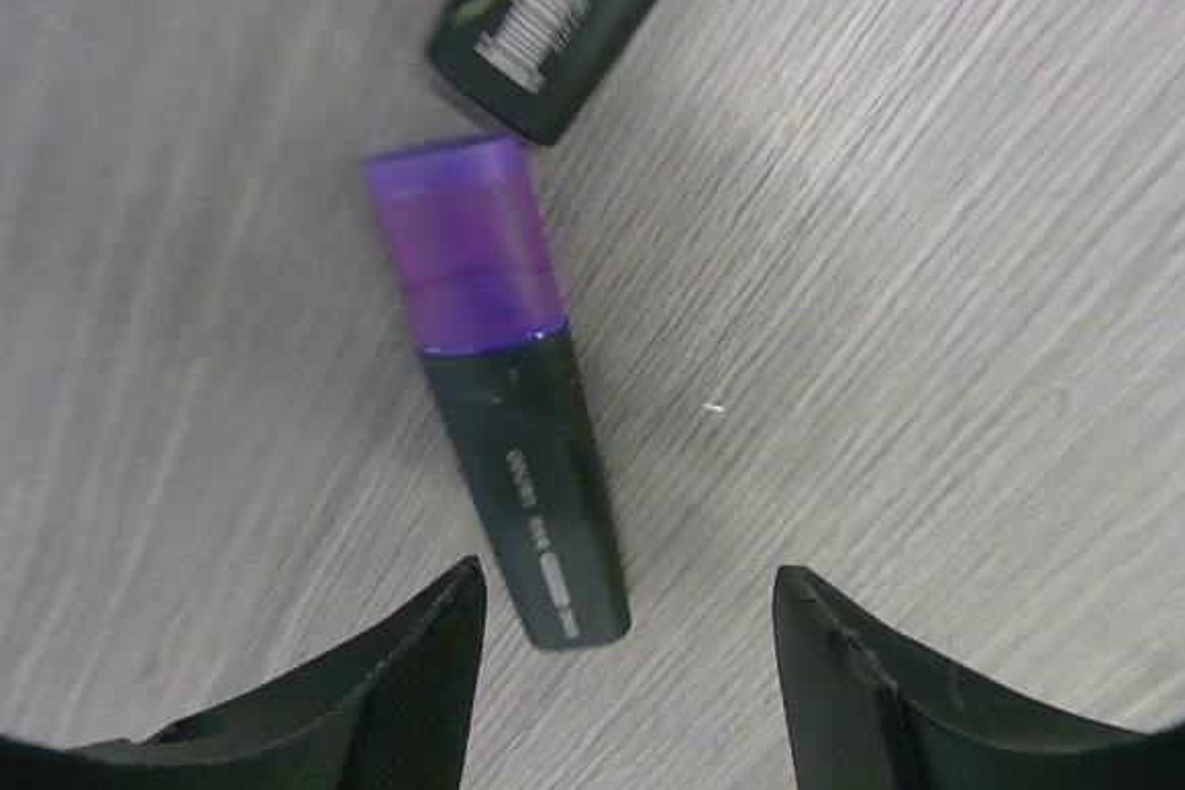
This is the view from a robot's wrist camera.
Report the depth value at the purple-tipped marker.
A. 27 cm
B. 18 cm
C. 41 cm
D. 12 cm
D.
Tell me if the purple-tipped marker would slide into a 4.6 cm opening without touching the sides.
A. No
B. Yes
B.
